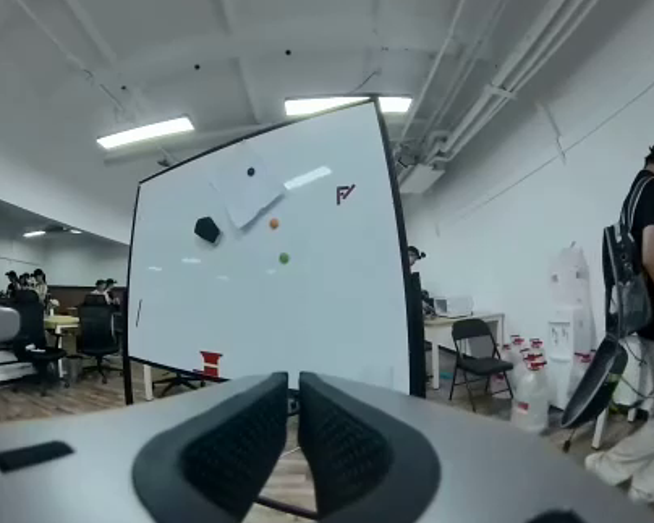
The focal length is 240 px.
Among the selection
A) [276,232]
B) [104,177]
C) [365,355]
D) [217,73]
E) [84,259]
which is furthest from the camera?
[84,259]

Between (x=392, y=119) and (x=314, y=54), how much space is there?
1381 millimetres

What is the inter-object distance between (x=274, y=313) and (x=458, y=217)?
3.884m

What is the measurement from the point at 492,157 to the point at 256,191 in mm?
3364

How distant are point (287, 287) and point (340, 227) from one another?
0.235 meters

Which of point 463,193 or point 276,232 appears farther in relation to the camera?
point 463,193

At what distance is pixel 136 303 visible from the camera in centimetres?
91.1

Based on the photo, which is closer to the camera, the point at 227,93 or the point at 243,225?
the point at 243,225

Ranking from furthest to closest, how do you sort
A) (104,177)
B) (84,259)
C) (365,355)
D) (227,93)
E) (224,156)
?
(84,259)
(104,177)
(227,93)
(224,156)
(365,355)

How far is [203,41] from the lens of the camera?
1907 mm

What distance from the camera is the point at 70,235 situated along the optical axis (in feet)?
12.110

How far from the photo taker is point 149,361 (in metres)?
0.843

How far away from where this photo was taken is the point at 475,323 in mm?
2493

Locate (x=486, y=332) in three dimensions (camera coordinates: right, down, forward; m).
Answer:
(1.748, 0.773, 2.451)

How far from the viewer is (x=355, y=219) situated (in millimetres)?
686

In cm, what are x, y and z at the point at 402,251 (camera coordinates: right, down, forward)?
(19.8, -2.5, 63.9)

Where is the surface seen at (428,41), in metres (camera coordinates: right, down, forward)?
(1.237, -2.451, 2.139)

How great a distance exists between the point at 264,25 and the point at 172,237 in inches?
101.94

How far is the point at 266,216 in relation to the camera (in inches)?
30.40

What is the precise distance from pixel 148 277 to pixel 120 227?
4465 mm

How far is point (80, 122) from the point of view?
7.408ft

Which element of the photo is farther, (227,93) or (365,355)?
(227,93)

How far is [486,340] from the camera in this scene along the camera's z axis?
266.7 centimetres
